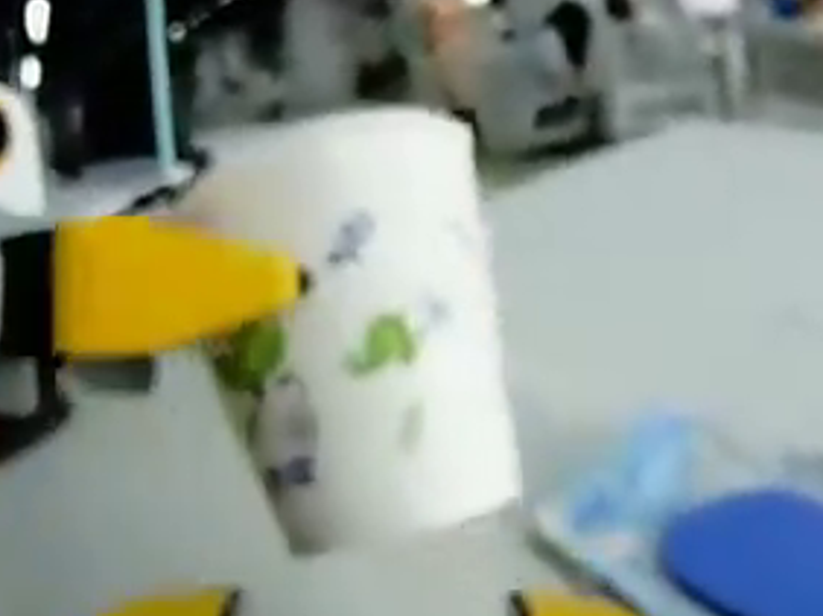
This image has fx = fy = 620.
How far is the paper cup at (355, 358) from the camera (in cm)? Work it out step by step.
True size ≈ 8.6 cm
Edges: (317, 120), (385, 538)
Apparent size = √((385 − 317)² + (538 − 120)²) = 423 px
Depth = focal length × true size / apparent size = 620 × 8.6 / 423 = 12.6 cm
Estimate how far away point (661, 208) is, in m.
0.61
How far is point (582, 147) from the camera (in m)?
2.90
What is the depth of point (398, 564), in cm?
27.3
